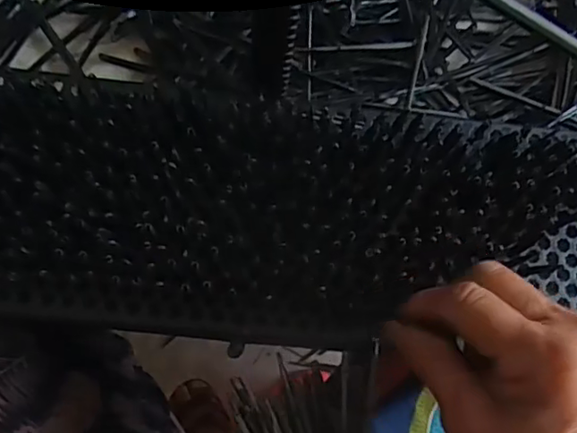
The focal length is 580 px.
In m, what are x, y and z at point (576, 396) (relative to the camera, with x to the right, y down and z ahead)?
(0.107, 0.067, 0.209)

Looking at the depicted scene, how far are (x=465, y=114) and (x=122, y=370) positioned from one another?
31.8cm

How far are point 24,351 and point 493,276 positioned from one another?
289mm

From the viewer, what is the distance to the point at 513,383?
218mm

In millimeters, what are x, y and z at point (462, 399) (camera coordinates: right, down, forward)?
(72, 77, 234)

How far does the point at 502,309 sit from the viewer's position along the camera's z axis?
226mm

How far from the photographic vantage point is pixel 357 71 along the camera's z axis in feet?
1.406

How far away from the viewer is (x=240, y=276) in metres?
0.292

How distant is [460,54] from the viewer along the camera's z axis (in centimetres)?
43.8

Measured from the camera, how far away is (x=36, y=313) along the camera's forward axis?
0.310 meters

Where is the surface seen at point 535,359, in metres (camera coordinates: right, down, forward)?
(0.092, 0.054, 0.212)

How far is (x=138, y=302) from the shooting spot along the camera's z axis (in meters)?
0.312

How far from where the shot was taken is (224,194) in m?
0.297

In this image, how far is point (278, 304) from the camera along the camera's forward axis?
0.319m
